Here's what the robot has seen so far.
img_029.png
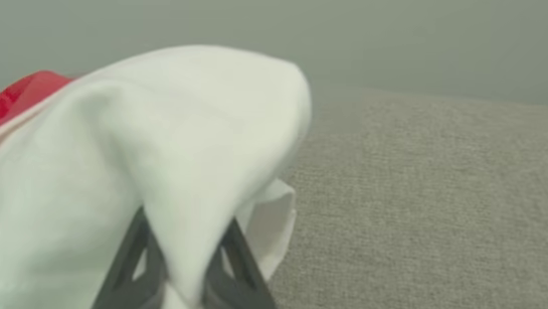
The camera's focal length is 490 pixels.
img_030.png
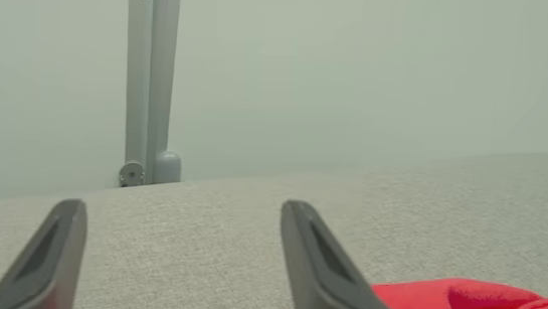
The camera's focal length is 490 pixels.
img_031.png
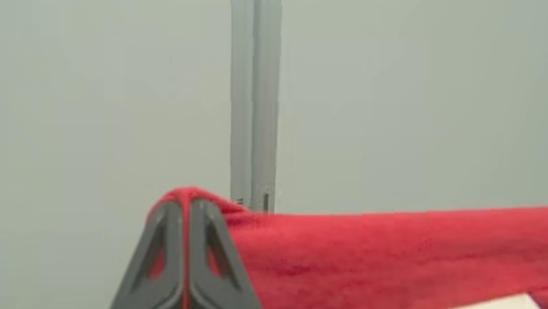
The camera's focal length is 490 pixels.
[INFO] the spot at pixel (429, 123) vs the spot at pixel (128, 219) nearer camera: the spot at pixel (128, 219)
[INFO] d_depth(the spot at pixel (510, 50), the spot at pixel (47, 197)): 262 mm
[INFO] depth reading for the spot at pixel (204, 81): 628 mm
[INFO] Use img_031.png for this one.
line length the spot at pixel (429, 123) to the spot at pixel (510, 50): 166 mm
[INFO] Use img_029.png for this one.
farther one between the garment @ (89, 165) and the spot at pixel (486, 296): the spot at pixel (486, 296)
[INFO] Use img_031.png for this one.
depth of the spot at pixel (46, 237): 568 mm
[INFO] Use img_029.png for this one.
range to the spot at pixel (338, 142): 280 mm
